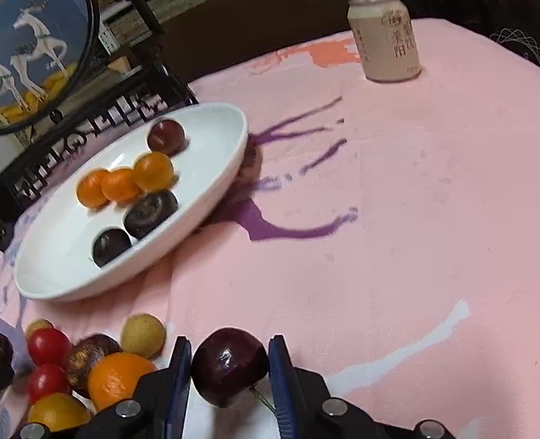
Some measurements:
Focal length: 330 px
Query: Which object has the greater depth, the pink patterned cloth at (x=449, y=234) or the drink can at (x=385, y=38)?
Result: It would be the drink can.
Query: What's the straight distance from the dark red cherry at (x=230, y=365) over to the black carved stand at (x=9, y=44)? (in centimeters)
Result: Best guess: 52.1 centimeters.
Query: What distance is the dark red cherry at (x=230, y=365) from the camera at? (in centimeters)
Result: Looks like 10.7 centimeters.
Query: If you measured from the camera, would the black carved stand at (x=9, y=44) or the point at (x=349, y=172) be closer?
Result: Should be the point at (x=349, y=172).
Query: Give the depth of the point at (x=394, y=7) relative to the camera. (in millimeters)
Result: 253 millimeters or so.
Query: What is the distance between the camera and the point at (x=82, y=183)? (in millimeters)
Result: Approximately 296 millimeters.
